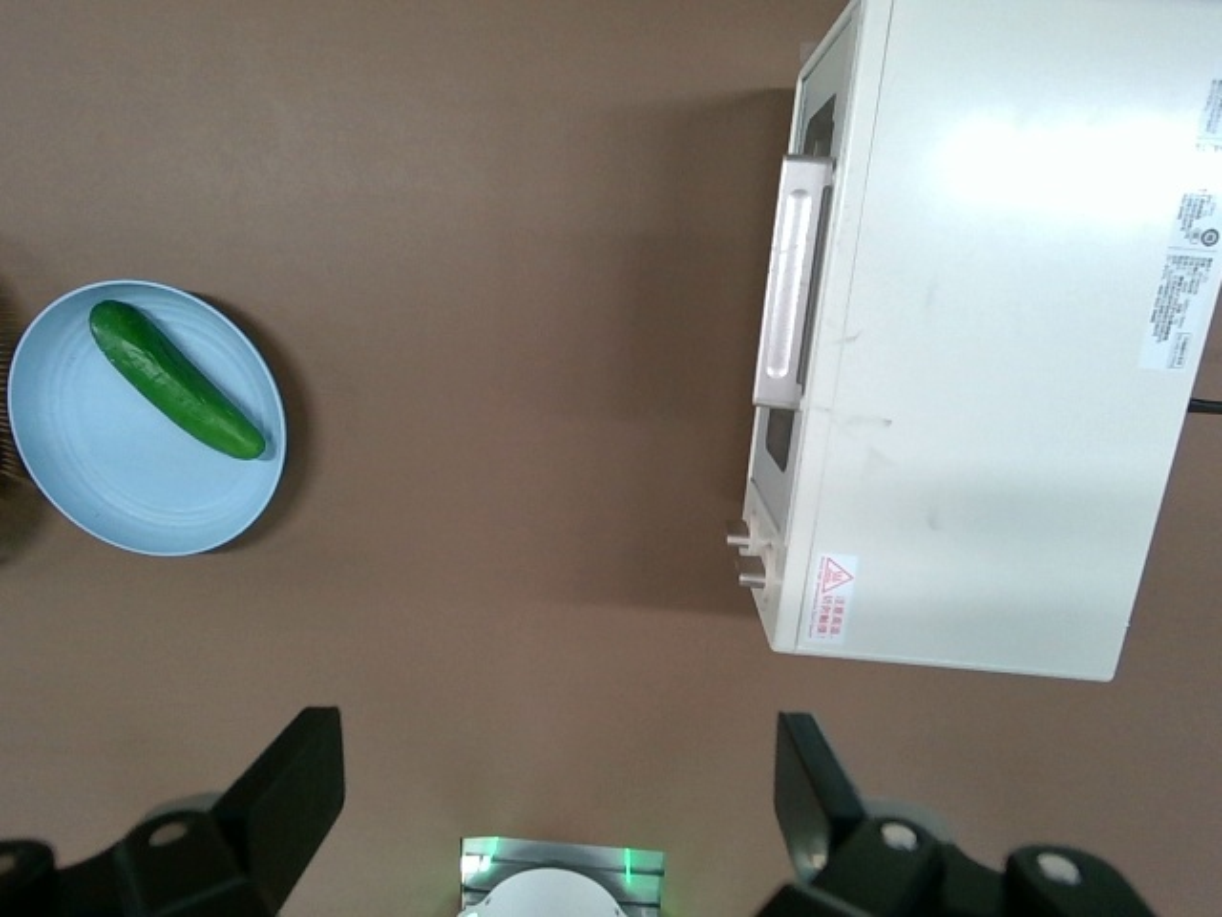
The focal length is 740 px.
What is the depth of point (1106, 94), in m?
0.352
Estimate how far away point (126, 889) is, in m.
0.084
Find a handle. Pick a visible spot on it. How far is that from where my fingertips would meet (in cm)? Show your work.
Where the fingertips would meet: at (573, 712), depth ≈ 15.5 cm
Handle: at (804, 172), depth ≈ 38.2 cm
Ahead = object depth - fingertip depth = 38.2 - 15.5 = 22.7 cm
Right of the fingertips ≈ 10.6 cm
Down from the fingertips ≈ -20.3 cm
Distance = √(ahead² + right² + down²) = √(22.7² + 10.6² + (-20.3)²) = 32.2 cm
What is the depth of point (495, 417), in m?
0.606
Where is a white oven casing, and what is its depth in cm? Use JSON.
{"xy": [1012, 276], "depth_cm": 37.3}
